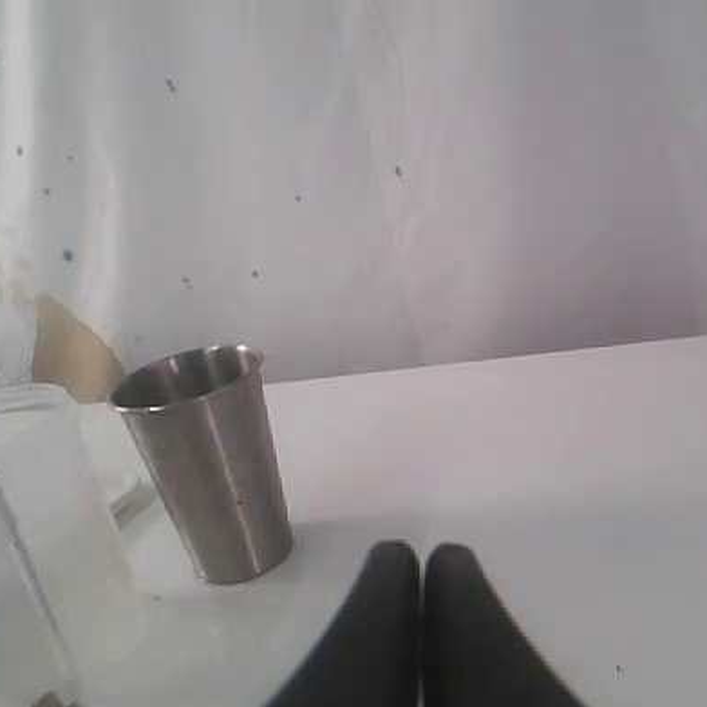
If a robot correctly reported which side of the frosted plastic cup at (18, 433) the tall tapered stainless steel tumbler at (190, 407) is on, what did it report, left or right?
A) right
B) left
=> A
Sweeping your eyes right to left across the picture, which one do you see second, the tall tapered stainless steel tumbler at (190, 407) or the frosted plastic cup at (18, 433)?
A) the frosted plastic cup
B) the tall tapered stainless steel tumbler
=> A
